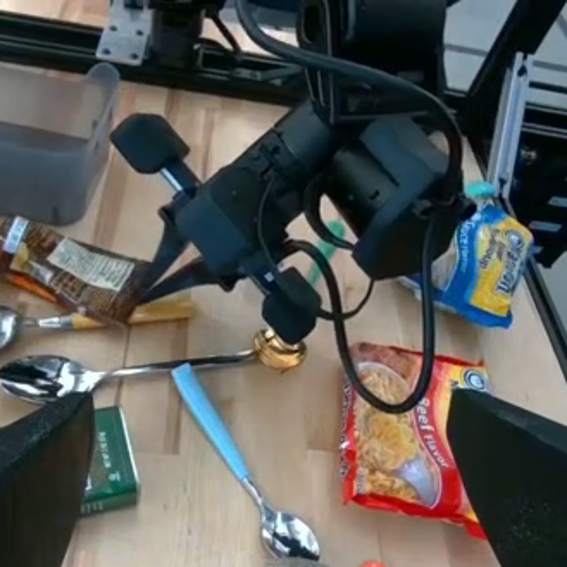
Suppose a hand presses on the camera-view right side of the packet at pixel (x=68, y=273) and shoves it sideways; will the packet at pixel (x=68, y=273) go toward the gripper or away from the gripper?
away from the gripper
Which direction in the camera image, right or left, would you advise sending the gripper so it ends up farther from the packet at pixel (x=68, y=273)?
right
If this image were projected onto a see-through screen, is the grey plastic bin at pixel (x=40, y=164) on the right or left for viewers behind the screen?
right
